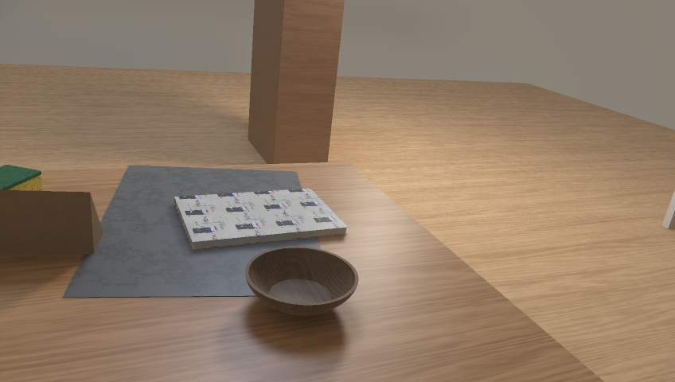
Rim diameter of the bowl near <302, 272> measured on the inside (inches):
5 inches
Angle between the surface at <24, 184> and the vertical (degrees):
2 degrees
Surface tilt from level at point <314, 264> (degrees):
48 degrees
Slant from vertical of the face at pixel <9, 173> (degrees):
90 degrees
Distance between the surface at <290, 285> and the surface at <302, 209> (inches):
9 inches
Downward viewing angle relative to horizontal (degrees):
21 degrees
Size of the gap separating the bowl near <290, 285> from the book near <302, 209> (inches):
3 inches
